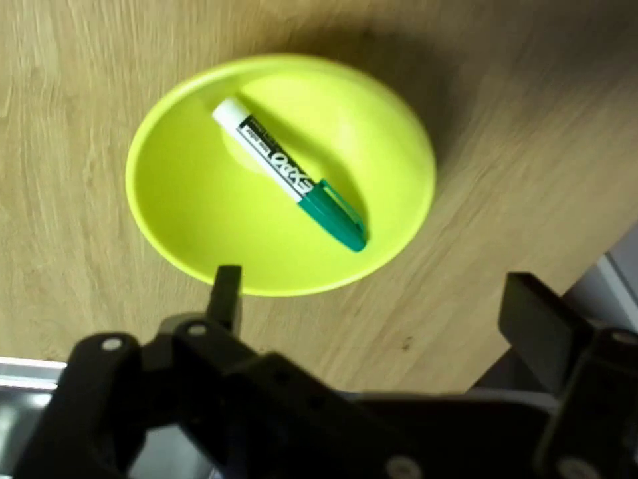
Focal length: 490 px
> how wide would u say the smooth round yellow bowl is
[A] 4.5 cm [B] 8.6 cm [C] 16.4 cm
C
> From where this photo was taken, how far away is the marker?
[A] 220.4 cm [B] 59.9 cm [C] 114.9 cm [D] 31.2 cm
D
